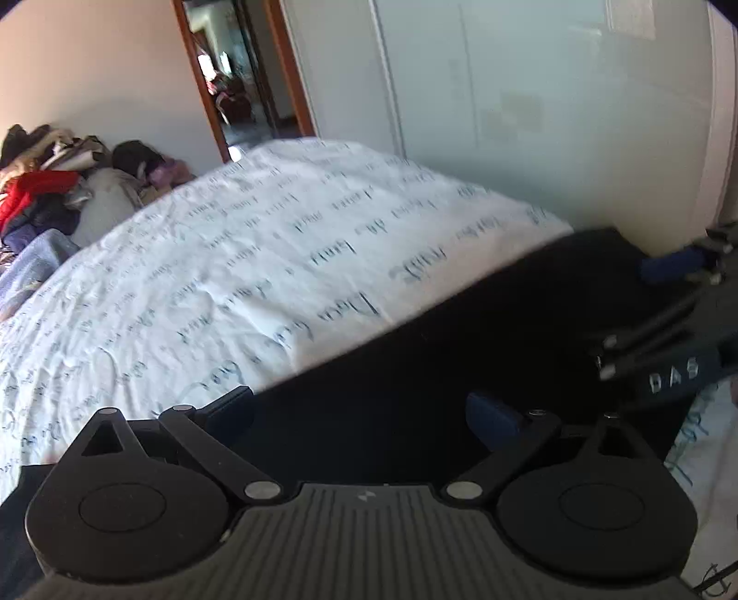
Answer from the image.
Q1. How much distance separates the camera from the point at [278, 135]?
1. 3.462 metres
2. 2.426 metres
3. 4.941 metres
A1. 1. 3.462 metres

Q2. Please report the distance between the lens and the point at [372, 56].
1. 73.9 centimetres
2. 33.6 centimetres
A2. 1. 73.9 centimetres

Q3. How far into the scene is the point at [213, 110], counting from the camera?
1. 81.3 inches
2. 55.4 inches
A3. 1. 81.3 inches

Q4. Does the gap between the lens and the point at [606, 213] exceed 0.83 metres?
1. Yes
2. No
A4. 2. No

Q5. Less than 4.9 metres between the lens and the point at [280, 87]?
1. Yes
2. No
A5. 1. Yes

